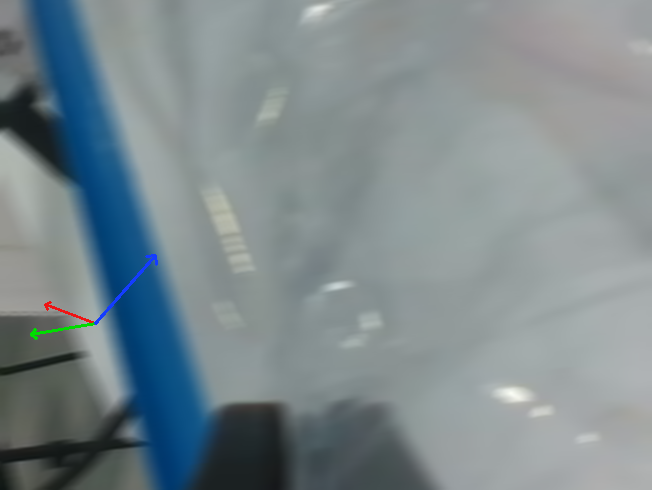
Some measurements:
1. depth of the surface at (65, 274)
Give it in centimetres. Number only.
62.1
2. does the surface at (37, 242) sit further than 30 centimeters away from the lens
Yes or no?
yes
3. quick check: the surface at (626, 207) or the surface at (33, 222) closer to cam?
surface at (626, 207)
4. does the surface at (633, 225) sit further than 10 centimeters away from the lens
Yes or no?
yes
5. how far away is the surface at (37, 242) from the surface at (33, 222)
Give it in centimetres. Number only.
1.5
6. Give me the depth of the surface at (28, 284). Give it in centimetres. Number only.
166.9
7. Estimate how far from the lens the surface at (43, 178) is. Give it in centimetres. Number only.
65.9
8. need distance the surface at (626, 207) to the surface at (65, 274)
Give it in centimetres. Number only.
40.5
